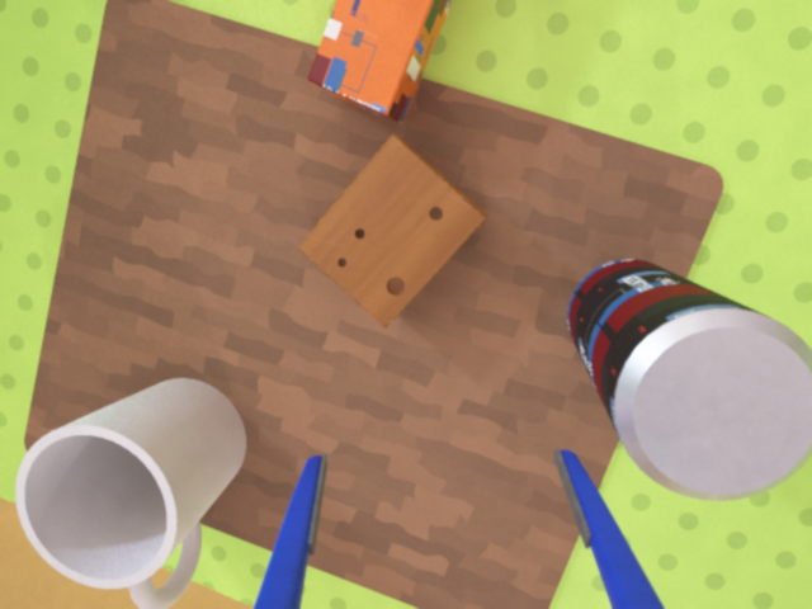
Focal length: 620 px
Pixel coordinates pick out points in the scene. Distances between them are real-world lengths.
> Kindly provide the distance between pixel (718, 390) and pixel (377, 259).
0.15 m
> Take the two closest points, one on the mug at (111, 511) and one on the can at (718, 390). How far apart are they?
0.17 m
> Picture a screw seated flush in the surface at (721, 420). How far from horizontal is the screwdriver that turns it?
90°
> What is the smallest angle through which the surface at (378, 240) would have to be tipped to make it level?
0°
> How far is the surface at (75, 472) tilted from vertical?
3°
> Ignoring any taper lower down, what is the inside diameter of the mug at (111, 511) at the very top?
0.07 m
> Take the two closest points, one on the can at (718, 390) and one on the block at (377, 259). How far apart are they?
0.05 m
